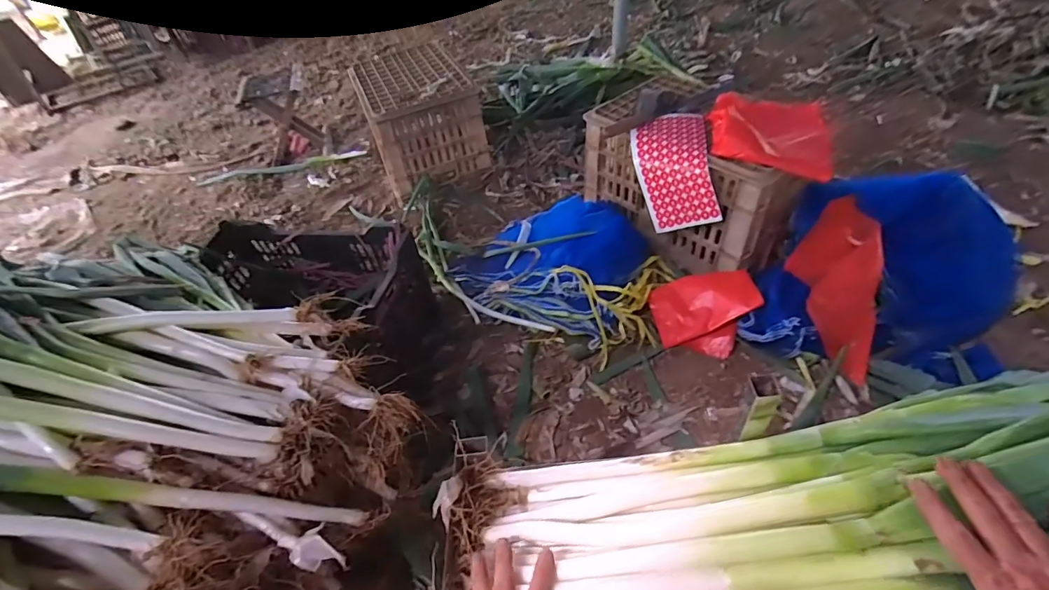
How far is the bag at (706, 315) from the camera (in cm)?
101.1
